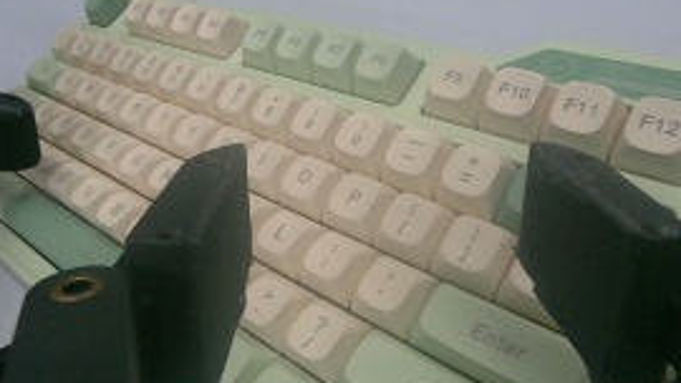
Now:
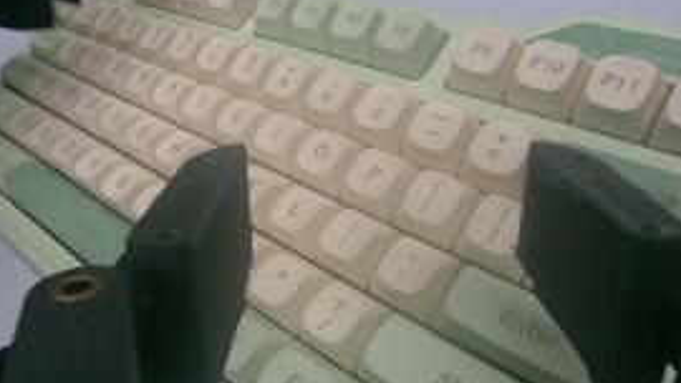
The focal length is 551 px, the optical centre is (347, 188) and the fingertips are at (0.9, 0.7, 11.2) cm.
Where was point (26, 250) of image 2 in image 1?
[24, 275]
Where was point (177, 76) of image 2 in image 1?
[169, 106]
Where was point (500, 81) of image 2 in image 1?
[472, 107]
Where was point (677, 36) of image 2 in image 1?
[638, 61]
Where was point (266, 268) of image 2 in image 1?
[253, 289]
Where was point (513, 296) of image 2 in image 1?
[484, 311]
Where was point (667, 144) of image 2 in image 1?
[625, 164]
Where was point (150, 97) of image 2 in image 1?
[142, 126]
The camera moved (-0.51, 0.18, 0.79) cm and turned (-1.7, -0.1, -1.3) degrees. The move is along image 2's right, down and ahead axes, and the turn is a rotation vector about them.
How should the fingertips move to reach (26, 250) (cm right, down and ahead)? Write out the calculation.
Same point in image 1: (24, 275)
Lens distortion: small
With the camera's turn undone = (24, 275) rotated by (1.7, 0.1, 1.3) degrees = (25, 251)
Parallax in x = 25 - 26 = -1 px, too small to triangulate
Depth by eye ≈ 19.1 cm
Right of the camera = (x - centre x) · depth / focal length = (26 - 347) · 19.1 / 551 = -11.1 cm
Down from the camera = (y - centre y) · depth / focal length = (250 - 188) · 19.1 / 551 = 2.1 cm
From the fingertips = (right, down, depth) - fingertips = (-11.1, 2.1, 19.1) - (0.9, 0.7, 11.2) = (-12.0, 1.4, 7.9) cm
Would the fingertips close on that exact spot? no
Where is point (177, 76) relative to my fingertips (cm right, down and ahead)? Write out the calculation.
Same point in image 1: (169, 106)
Lens distortion: small
With the camera's turn undone = (169, 106) rotated by (1.7, 0.1, 1.3) degrees = (171, 85)
Parallax in y = 85 - 76 = 9 px, too small to triangulate
Depth by eye ≈ 20.4 cm
Right of the camera = (x - centre x) · depth / focal length = (177 - 347) · 20.4 / 551 = -6.3 cm
Down from the camera = (y - centre y) · depth / focal length = (76 - 188) · 20.4 / 551 = -4.1 cm
From the fingertips = (right, down, depth) - fingertips = (-6.3, -4.1, 20.4) - (0.9, 0.7, 11.2) = (-7.2, -4.8, 9.2) cm
Would the fingertips close on that exact spot? no
